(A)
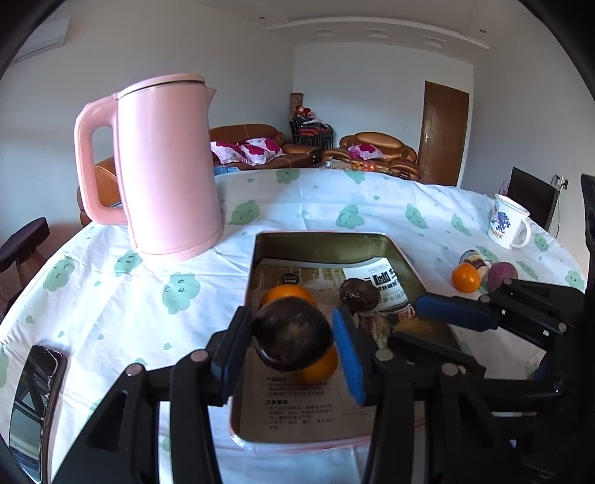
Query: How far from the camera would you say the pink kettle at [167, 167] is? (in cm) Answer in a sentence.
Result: The pink kettle at [167, 167] sits about 21.5 centimeters away.
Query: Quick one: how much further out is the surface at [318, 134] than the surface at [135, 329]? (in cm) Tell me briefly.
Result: Just about 337.9 centimeters.
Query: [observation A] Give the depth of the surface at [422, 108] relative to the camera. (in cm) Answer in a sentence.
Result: The camera is 290.9 centimeters from the surface at [422, 108].
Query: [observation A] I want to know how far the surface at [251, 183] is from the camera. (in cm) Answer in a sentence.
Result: That's 38.8 centimeters.
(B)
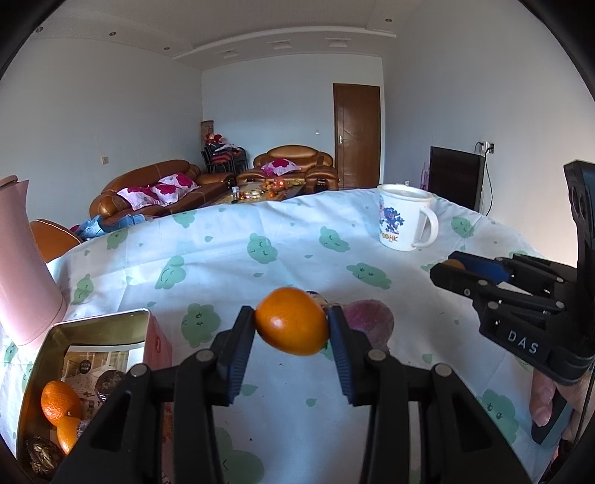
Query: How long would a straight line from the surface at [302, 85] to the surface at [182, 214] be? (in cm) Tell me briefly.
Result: 422.3 centimeters
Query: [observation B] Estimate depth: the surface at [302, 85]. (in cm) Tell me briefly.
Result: Looks like 330.4 centimeters.
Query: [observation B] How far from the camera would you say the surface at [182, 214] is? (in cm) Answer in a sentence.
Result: It's roughly 35.7 centimeters from the lens.
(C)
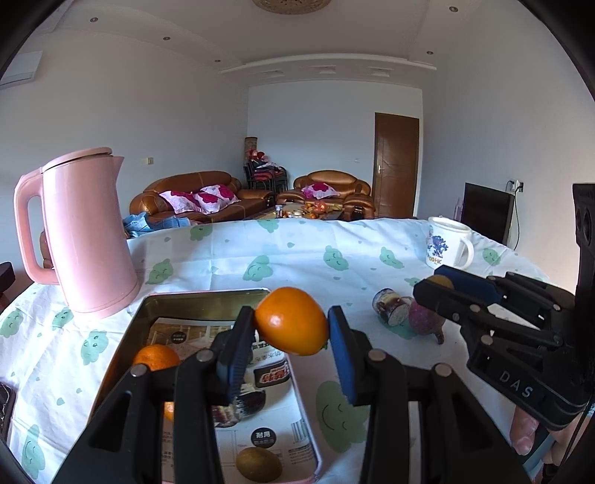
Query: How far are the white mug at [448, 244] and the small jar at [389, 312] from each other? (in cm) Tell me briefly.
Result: Roughly 24.2 centimeters.
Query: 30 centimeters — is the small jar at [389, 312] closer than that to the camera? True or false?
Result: true
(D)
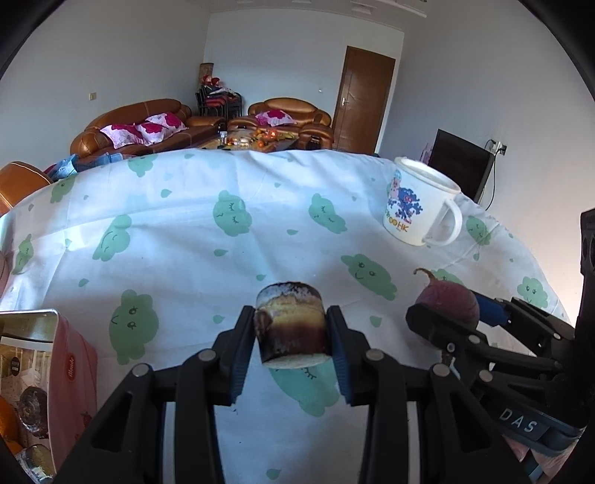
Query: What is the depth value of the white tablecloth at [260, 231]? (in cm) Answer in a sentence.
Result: It's 24.9 centimeters away.
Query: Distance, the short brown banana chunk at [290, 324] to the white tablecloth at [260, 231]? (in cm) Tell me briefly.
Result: approx 16.5 centimeters
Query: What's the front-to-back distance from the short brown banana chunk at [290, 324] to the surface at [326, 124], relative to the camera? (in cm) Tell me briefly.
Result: About 302.0 centimeters.
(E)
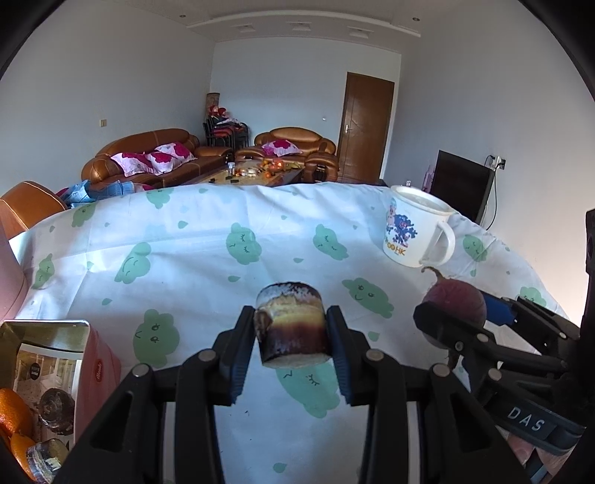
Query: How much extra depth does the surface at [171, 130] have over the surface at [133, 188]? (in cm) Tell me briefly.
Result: By about 146.6 centimeters.
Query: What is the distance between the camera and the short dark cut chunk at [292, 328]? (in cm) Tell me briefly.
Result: Maybe 9.7 centimeters.
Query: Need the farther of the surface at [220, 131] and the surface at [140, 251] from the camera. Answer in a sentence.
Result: The surface at [220, 131] is the farther one.
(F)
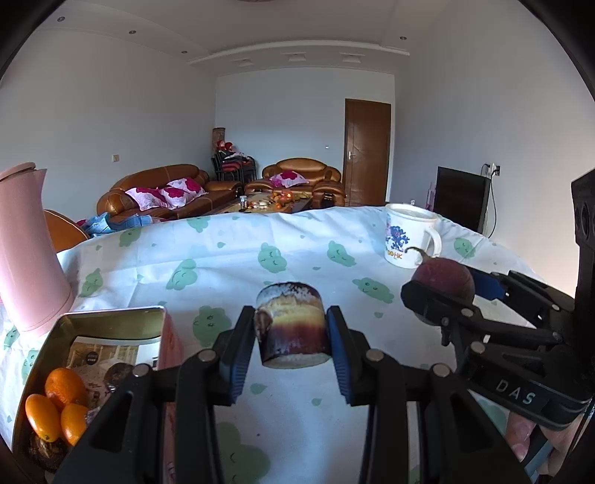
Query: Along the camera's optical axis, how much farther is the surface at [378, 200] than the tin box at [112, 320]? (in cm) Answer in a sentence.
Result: That's about 387.9 centimeters.
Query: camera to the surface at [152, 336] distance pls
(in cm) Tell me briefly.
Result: 19.7 centimeters.
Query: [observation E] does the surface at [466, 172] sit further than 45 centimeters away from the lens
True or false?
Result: true
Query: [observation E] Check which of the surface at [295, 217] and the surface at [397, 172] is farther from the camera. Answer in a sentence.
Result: The surface at [397, 172] is further away.
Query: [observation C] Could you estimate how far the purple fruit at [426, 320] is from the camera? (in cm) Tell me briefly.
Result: 21.2 centimeters, roughly.
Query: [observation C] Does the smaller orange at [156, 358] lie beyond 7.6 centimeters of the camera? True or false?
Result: true
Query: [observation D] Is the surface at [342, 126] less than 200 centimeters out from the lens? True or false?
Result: false
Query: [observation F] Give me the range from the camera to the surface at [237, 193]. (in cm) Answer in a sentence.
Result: It's roughly 337.2 centimeters from the lens.
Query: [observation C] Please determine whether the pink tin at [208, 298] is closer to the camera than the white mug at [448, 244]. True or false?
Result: true
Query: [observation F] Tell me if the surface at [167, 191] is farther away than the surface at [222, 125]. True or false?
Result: false
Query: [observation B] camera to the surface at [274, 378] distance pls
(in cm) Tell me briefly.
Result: 16.5 centimeters, roughly.
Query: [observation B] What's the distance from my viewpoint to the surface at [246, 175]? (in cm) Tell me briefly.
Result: About 324.3 centimeters.
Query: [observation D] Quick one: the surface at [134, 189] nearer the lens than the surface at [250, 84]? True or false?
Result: true
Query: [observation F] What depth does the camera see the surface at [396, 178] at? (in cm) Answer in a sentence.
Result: The camera is 355.8 centimeters from the surface at [396, 178].
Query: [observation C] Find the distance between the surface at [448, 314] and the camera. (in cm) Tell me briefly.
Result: Looks like 11.0 centimeters.
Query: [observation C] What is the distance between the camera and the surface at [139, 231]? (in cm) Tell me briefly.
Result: 112.5 centimeters from the camera.
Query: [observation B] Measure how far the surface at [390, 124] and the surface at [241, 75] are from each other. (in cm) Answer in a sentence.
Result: It comes to 293.0 centimeters.
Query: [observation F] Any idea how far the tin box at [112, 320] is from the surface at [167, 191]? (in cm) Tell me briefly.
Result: Somewhere around 258.5 centimeters.
